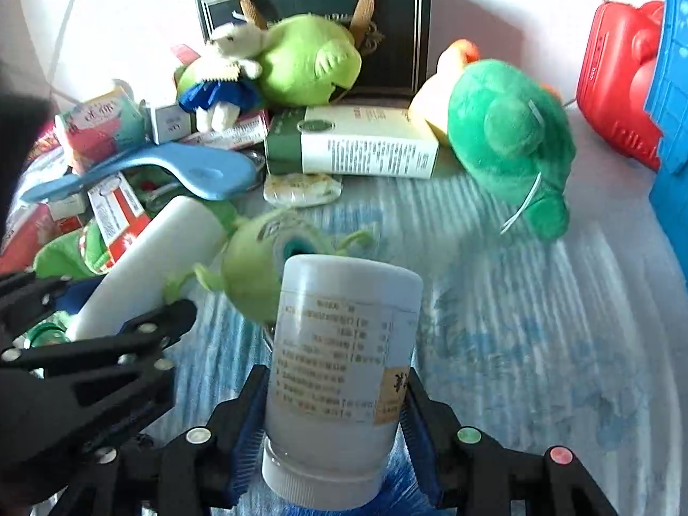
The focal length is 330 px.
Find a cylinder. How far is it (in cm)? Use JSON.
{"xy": [346, 323], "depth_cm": 8.8}
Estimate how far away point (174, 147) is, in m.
0.247
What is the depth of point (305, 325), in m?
0.092
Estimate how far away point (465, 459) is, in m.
0.069
